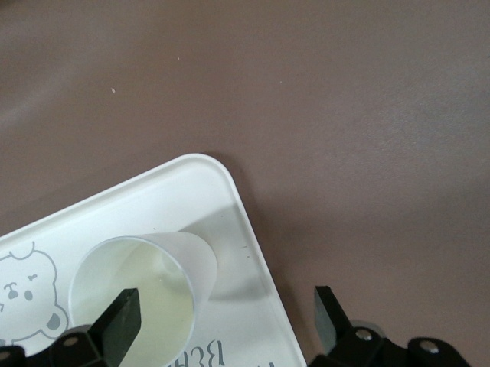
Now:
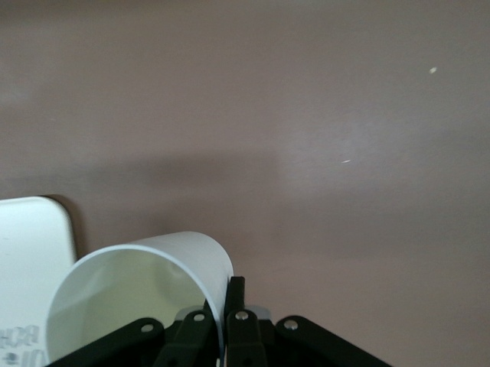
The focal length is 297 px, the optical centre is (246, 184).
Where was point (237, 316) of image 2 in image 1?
on the gripper
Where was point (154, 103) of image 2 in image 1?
out of view
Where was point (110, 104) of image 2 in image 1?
[247, 14]
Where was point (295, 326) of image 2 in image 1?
on the gripper
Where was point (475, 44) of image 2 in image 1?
out of view
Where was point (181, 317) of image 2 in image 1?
on the gripper
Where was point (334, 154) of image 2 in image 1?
out of view
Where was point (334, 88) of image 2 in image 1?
out of view
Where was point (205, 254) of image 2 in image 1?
moved
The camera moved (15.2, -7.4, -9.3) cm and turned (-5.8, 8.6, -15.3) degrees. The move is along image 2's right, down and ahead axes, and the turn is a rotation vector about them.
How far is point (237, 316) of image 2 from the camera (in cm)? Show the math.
In image 1: it moves with the camera, so can't triangulate
Estimated depth: about 11.7 cm
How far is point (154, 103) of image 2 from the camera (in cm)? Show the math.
In image 1: out of view, so can't triangulate
Estimated depth: about 31.5 cm
